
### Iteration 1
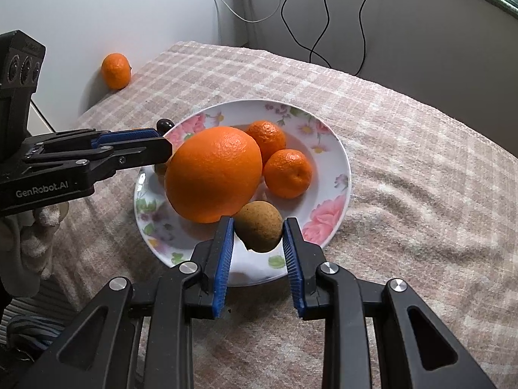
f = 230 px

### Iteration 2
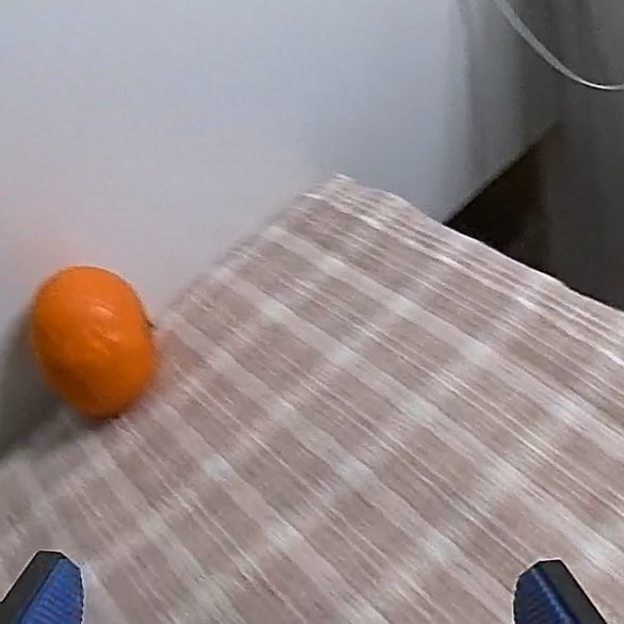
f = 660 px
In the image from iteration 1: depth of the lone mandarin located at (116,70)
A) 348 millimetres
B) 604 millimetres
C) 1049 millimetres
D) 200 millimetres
A) 348 millimetres

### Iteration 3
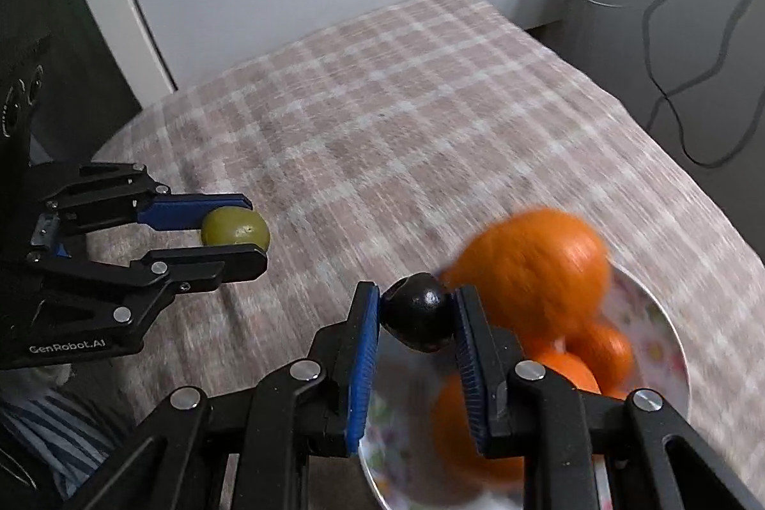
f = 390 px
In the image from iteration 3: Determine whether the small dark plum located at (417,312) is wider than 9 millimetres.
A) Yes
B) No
A) Yes
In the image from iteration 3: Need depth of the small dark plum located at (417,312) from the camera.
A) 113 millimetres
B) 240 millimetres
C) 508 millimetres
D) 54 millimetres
A) 113 millimetres
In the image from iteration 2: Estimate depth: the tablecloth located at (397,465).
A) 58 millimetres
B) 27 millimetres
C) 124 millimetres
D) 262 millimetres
D) 262 millimetres
